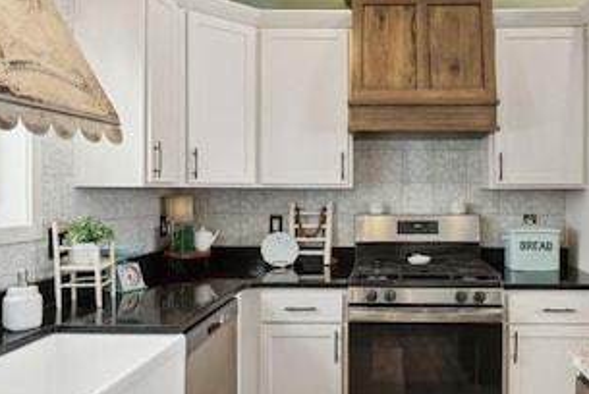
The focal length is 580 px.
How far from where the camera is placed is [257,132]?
129 inches

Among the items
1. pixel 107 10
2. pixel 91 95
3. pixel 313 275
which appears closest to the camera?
pixel 91 95

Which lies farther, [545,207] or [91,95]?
[545,207]

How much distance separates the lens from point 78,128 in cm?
195

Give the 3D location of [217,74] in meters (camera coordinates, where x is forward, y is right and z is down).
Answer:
(3.12, -0.38, -0.65)

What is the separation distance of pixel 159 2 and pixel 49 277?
1295 millimetres

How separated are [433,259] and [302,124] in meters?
1.09

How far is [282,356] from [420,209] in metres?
1.20

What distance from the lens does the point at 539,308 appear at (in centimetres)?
275

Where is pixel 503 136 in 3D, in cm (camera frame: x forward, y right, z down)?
(306, 117, -34)

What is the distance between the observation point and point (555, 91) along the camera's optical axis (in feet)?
9.87

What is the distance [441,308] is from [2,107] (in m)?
2.03

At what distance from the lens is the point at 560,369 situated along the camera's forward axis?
2730mm

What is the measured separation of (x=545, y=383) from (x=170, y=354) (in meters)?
1.87

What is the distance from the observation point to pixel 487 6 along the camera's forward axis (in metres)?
2.85

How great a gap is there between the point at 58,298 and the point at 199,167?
3.23 ft

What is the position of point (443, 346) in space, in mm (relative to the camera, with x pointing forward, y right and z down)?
(2763, 742, 738)

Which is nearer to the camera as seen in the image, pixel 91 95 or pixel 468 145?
pixel 91 95

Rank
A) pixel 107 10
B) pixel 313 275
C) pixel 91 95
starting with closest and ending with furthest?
pixel 91 95, pixel 107 10, pixel 313 275

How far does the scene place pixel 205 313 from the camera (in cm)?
231

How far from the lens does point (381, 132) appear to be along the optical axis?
10.2 ft

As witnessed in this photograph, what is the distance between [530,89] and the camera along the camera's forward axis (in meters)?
3.03

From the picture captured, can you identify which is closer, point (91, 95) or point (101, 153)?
point (91, 95)
